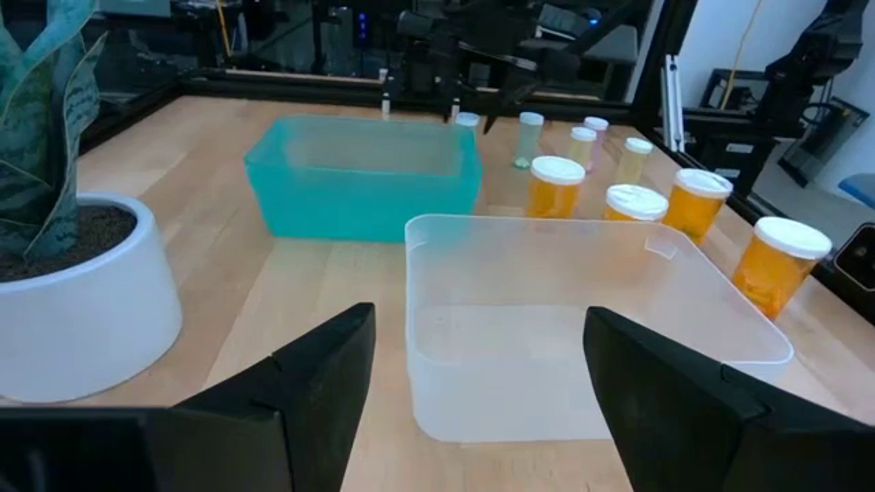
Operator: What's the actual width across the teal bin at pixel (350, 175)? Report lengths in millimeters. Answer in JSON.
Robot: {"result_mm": 181}
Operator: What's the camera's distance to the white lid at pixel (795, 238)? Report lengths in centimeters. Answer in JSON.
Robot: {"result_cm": 31.1}
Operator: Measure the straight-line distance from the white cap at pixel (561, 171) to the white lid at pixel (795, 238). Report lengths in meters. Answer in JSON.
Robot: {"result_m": 0.174}
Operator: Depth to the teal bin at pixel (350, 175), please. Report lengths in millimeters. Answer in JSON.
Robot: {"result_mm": 344}
